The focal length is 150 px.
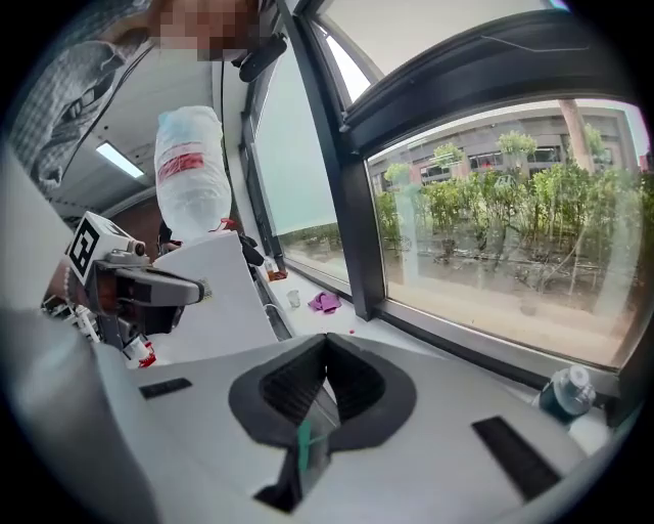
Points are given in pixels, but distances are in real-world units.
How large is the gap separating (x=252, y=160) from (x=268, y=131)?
729 mm

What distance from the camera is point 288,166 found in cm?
98.5

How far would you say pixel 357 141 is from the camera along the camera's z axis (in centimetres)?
38.5

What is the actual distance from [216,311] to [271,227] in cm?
164.3

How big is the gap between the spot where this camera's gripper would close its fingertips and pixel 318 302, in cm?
71.2

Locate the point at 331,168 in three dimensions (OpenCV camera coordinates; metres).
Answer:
(0.017, -0.296, 0.457)

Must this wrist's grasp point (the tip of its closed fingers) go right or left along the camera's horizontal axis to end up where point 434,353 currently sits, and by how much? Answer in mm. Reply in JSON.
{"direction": "right", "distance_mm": 321}

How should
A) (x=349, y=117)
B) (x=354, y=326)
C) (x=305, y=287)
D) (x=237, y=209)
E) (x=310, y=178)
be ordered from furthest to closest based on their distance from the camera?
1. (x=237, y=209)
2. (x=305, y=287)
3. (x=310, y=178)
4. (x=354, y=326)
5. (x=349, y=117)

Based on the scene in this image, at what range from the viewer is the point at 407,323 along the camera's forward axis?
454 mm

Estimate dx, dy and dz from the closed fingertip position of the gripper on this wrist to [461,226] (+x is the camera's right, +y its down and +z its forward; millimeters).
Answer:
(353, -138, 211)

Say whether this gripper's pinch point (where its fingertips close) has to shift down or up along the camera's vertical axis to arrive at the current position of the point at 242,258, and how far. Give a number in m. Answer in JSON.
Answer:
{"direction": "up", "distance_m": 0.057}

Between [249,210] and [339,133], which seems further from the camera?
[249,210]

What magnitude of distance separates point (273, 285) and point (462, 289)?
1236 millimetres

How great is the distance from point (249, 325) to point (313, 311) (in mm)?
350

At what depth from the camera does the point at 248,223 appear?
2.544 metres

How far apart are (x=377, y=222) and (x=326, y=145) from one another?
313mm

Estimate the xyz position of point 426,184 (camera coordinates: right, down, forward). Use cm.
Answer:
(27.6, -20.7, 35.7)

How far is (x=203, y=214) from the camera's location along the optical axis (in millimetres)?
391

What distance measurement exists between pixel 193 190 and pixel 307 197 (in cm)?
65.8

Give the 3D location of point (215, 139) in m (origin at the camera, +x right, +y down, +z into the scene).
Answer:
(-0.380, -0.411, 0.379)

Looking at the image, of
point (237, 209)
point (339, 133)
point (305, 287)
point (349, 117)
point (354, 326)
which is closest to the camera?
point (349, 117)

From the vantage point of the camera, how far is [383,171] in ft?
1.477

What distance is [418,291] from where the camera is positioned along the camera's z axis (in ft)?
1.618

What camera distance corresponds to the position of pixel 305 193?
0.929 metres

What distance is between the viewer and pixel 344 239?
0.532 m

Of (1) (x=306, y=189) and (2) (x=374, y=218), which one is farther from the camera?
(1) (x=306, y=189)

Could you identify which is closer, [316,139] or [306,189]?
[316,139]
